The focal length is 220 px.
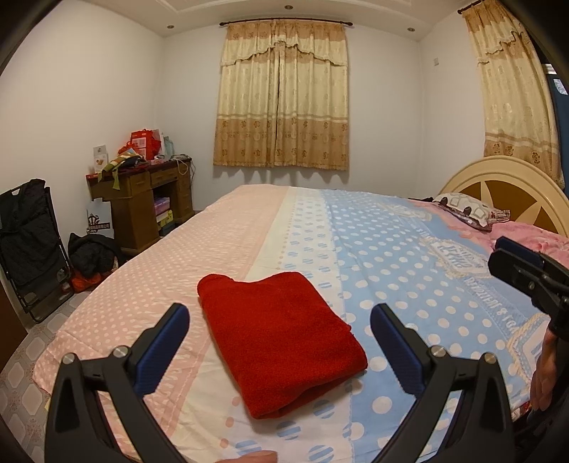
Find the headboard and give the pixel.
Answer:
(504,177)

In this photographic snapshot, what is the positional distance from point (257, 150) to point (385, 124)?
146.0 cm

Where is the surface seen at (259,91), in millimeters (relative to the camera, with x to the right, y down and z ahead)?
(-207, -1601, 1910)

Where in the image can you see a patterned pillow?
(466,210)

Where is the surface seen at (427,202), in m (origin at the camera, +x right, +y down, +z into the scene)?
(1.186, -0.311, 1.411)

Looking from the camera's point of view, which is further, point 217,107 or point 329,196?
point 217,107

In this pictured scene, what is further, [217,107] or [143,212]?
[217,107]

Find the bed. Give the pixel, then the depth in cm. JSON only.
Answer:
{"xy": [391, 249], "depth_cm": 62.9}

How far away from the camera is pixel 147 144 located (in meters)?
1.808

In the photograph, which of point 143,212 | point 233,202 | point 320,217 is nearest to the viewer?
point 320,217

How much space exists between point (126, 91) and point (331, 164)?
242.8 cm

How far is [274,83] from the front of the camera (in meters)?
1.845

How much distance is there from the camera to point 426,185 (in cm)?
193.9

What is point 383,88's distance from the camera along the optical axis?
1742 mm

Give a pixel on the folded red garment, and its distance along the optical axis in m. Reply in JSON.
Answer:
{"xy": [280, 342], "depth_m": 0.241}

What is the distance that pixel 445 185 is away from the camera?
5.094ft

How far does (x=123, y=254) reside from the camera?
152.1cm

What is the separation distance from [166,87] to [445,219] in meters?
3.169

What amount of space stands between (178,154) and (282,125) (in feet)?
4.316

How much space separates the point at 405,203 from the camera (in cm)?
133.3

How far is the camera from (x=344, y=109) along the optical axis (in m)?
1.903
